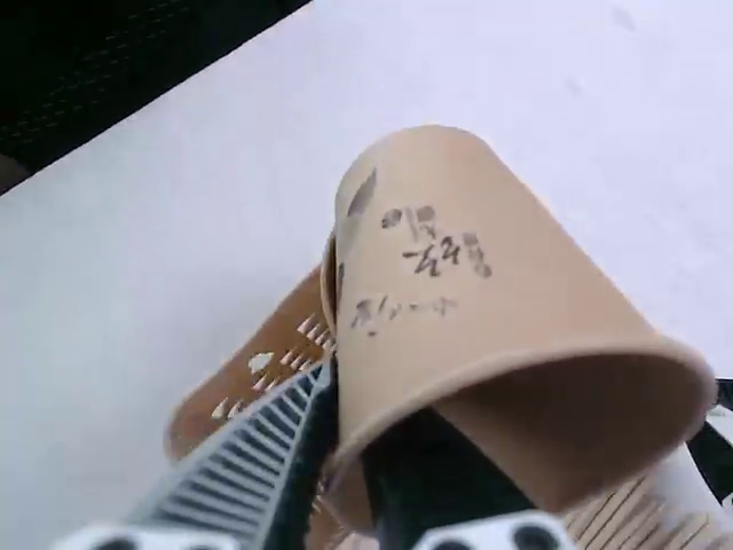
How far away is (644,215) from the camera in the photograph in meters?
0.32

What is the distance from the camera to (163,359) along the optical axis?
33.2 cm

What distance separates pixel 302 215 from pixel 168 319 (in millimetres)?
109

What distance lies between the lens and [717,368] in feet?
1.00

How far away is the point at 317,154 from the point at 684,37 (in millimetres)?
251

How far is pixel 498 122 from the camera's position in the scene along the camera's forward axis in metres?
0.34

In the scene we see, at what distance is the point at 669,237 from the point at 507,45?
0.528ft

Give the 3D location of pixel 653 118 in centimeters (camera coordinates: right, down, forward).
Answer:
(19.0, -9.5, 33.3)

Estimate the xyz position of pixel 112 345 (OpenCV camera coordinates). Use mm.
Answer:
(-156, 49, 337)

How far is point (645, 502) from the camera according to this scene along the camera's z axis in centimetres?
28.8

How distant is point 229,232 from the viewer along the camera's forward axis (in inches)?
13.52

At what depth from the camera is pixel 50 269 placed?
0.35 metres

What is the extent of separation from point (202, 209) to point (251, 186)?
0.118 feet

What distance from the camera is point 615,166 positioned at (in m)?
0.33
